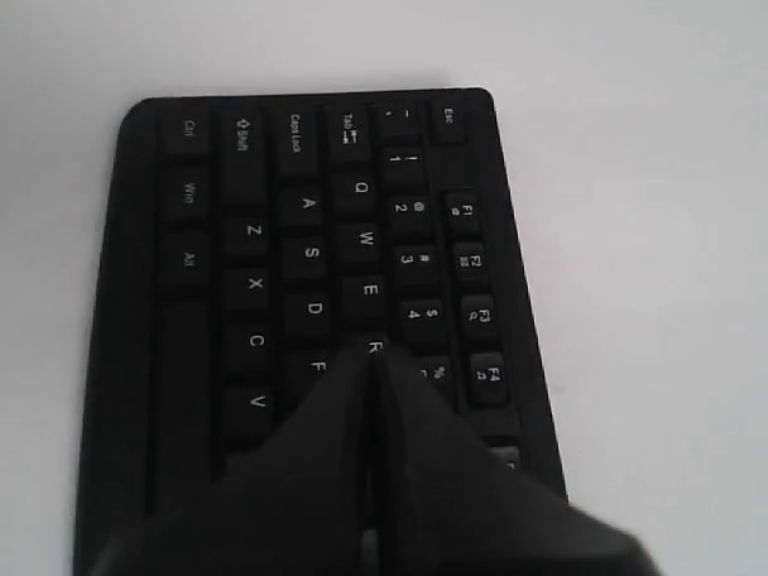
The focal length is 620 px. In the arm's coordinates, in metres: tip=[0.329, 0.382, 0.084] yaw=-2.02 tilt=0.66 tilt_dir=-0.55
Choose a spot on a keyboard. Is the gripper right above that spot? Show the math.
Keyboard: at (283, 228)
Spot straight below the gripper: (340, 429)
Error right in the picture ≈ -0.021 m
Error up in the picture ≈ 0.063 m
Picture right, in the arm's axes = (cos(yaw), sin(yaw)) = (cos(-2.02), sin(-2.02)) = (-0.434, -0.901)
Picture up, in the arm's axes = (-sin(yaw), cos(yaw)) = (0.901, -0.434)
Move = error right × picture right + error up × picture up = -0.021 × (-0.434, -0.901) + 0.063 × (0.901, -0.434) = (0.066, -0.008) m
Goal = tip + move = (0.329, 0.382) + (0.066, -0.008) = (0.395, 0.374) m
Length of the move = √(0.066² + (-0.008)²) = 0.066 m
Lined up (within 0.02 m)? 0.066 ≥ 0.02, so no
